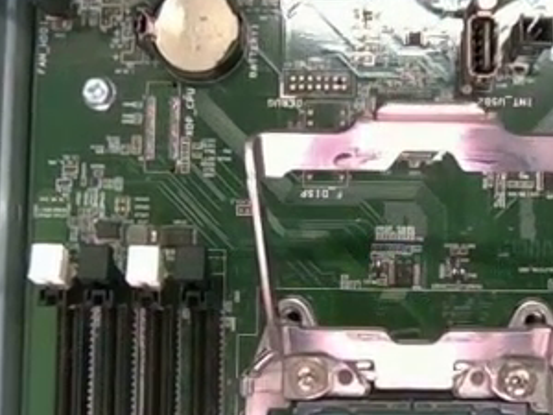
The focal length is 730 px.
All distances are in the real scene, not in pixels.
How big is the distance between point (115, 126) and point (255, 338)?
0.196 feet

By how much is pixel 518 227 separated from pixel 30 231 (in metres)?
0.114

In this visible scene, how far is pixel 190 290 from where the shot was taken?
164mm

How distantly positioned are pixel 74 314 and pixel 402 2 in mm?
105

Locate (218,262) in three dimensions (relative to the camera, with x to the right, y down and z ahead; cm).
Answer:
(-1.3, 1.3, 17.3)

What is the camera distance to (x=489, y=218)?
0.165 meters

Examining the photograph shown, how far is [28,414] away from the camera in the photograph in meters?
0.174

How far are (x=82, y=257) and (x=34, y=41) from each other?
0.057 meters

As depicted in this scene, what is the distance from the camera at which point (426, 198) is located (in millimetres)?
167

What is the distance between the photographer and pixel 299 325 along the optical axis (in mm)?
166

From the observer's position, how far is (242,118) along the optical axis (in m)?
0.174

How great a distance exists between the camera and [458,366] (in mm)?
158

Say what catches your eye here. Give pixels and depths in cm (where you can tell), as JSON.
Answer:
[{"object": "cpu cover", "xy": [430, 150]}, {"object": "round coin battery", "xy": [198, 37], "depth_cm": 17.1}]

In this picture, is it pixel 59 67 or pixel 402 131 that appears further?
pixel 59 67

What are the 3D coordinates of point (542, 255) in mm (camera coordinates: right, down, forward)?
(61, 11, 163)

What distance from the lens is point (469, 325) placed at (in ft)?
0.539

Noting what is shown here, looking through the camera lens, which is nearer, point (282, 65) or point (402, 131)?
point (402, 131)
